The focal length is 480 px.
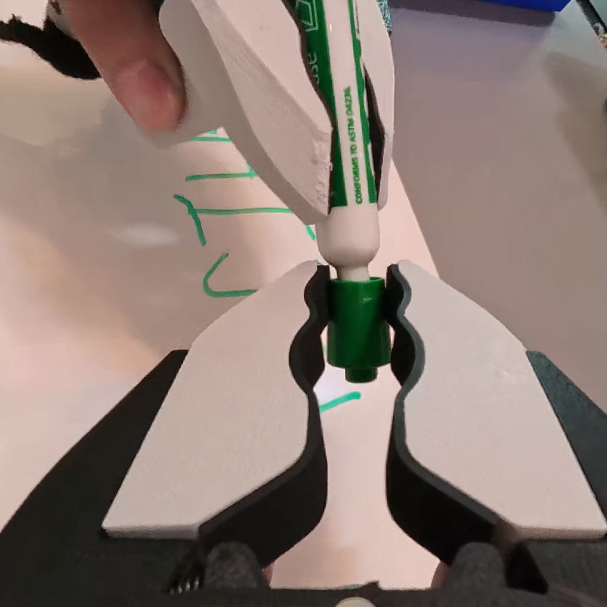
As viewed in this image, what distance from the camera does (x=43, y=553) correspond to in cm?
6.5

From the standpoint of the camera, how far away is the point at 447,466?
0.070 metres

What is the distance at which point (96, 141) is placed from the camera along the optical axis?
22.6cm

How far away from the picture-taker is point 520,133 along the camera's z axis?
313mm

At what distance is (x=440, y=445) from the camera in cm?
7.3

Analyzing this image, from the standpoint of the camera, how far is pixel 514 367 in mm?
86

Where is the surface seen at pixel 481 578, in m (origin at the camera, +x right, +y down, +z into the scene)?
(0.022, 0.033, 0.056)

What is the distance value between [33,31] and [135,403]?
0.535 feet

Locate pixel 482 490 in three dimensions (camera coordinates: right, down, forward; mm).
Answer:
(26, 27, 66)

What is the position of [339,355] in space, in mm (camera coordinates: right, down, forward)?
(11, 14, 128)

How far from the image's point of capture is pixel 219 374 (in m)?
0.090

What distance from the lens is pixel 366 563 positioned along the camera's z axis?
0.579 feet

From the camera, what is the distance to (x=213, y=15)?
0.099 m
